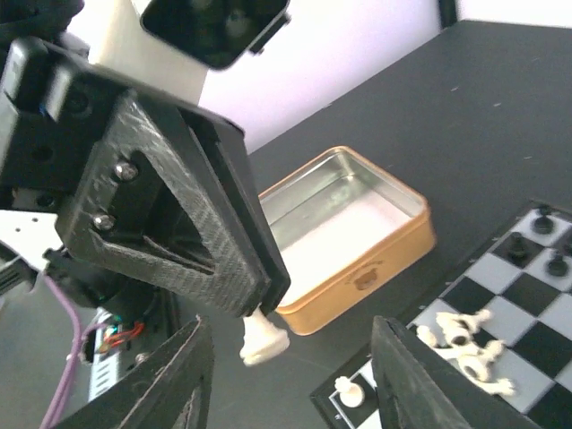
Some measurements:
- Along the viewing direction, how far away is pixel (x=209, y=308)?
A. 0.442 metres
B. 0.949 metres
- A.
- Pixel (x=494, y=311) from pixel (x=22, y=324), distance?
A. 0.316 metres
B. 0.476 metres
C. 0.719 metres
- C.
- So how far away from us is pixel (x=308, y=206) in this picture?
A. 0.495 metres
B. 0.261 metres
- A.
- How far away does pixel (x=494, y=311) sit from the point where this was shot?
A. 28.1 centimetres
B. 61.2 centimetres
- A.
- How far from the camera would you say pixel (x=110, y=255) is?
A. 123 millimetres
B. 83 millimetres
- A.
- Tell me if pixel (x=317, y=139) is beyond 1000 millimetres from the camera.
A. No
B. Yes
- A.
